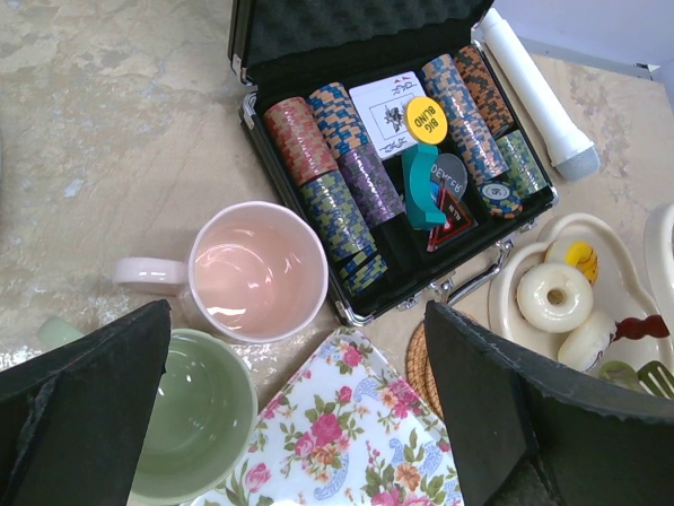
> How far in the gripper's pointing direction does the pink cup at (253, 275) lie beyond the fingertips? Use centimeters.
12.9 cm from the fingertips.
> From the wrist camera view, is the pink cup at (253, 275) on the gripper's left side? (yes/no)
yes
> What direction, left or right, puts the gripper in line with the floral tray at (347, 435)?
I'm going with right.
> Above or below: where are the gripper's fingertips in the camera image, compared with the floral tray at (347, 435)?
The gripper's fingertips appear above the floral tray at (347, 435) in the camera image.
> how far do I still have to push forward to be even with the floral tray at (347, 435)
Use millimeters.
Still 36 mm.
